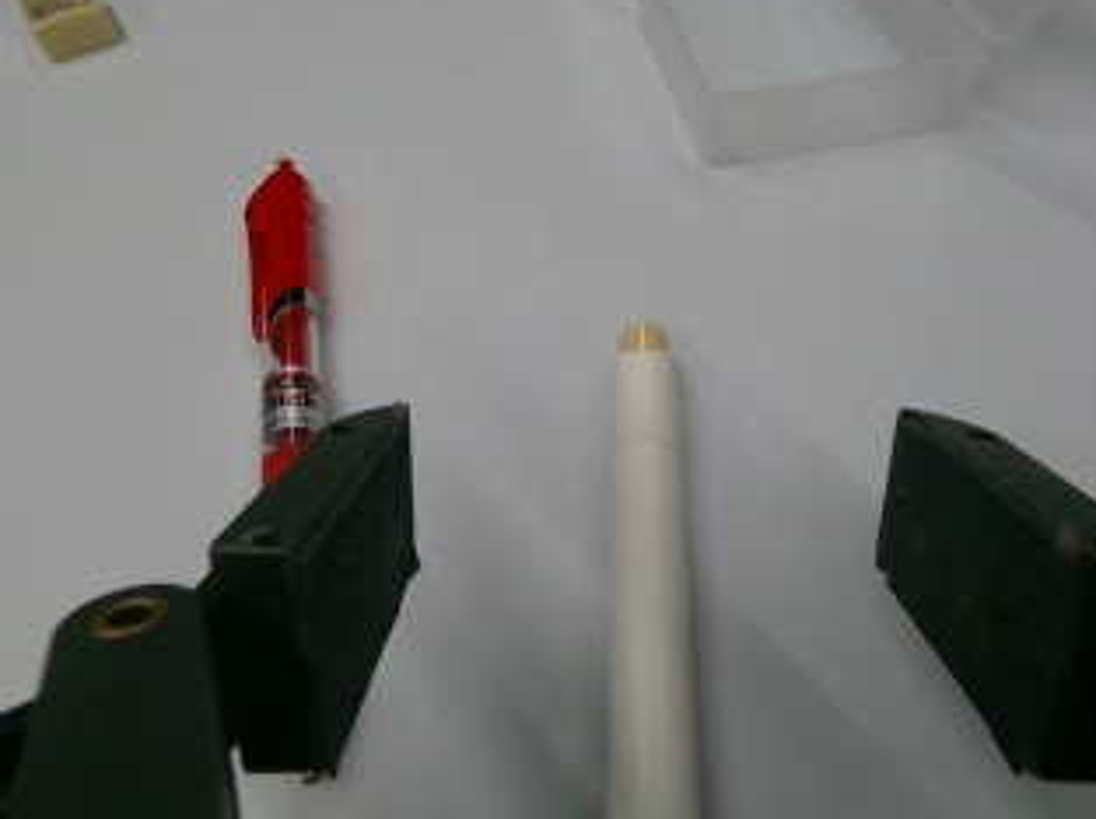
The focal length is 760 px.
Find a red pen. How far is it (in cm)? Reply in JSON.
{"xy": [278, 211], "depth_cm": 18.1}
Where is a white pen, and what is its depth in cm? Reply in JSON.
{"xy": [653, 719], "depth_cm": 10.9}
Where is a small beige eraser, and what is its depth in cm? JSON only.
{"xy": [71, 22], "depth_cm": 24.5}
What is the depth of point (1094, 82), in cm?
20.3
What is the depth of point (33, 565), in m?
0.141
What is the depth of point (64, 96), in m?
0.238
